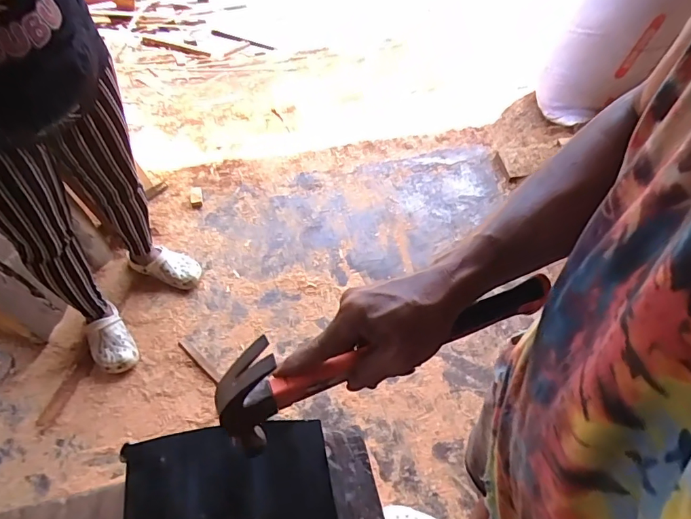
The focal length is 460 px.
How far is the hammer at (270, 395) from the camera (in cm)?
41.8
